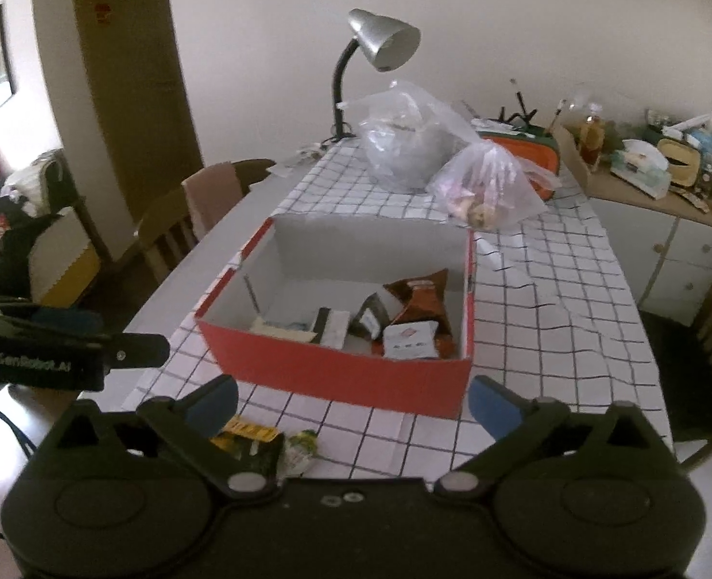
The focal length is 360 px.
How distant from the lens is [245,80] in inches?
40.88

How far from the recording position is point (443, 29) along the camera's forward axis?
2.636 ft

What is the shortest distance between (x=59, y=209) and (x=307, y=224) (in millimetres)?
1838

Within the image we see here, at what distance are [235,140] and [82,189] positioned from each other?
1.20m

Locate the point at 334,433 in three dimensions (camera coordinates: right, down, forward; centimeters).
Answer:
(-2.3, 15.1, 35.8)

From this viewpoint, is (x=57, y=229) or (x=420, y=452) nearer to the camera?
(x=420, y=452)

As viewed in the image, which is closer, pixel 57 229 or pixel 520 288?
pixel 520 288

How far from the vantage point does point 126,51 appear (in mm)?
1615

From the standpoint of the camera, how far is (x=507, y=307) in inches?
18.63

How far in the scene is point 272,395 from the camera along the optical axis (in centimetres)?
39.9

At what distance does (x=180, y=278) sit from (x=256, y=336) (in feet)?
1.15

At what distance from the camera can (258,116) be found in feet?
3.67

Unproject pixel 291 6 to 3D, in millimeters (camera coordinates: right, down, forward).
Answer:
(-199, -872, 842)

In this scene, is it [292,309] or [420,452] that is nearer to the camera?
[420,452]

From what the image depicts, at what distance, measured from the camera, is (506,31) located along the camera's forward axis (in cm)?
75.3

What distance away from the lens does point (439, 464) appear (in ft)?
1.05

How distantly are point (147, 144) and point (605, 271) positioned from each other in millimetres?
2646

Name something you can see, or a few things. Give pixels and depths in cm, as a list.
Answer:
- red cardboard box (342, 377): 33.9 cm
- cluttered sideboard (652, 178): 64.6 cm
- yellow packet (248, 434): 33.2 cm
